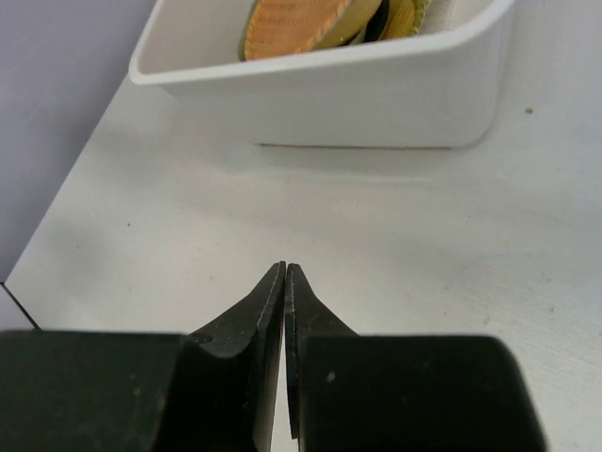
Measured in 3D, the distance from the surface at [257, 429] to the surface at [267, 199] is 383mm.
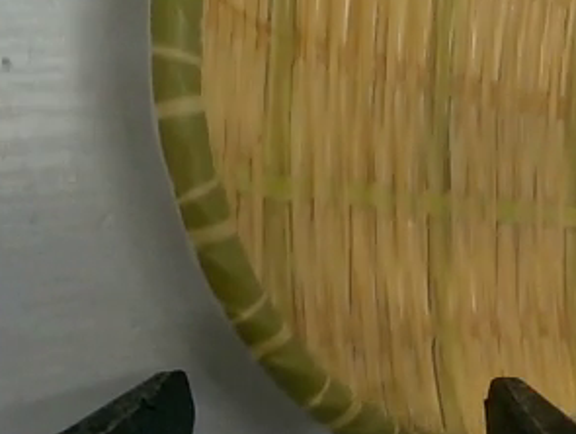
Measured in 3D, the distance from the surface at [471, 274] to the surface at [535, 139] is 40mm.
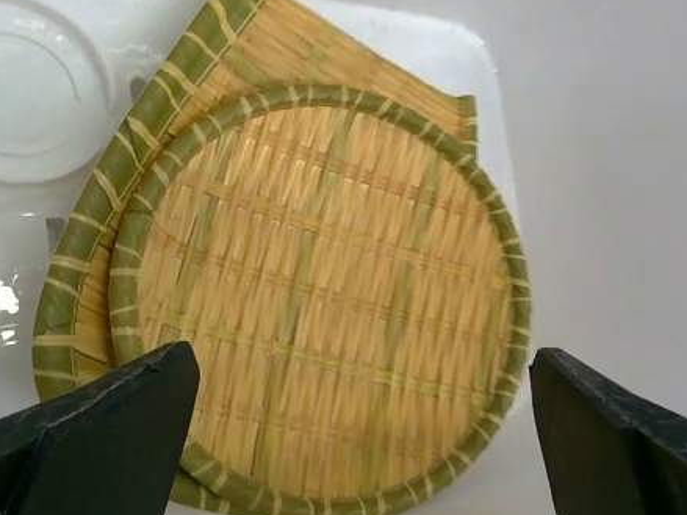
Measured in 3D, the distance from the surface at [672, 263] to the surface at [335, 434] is 186mm.
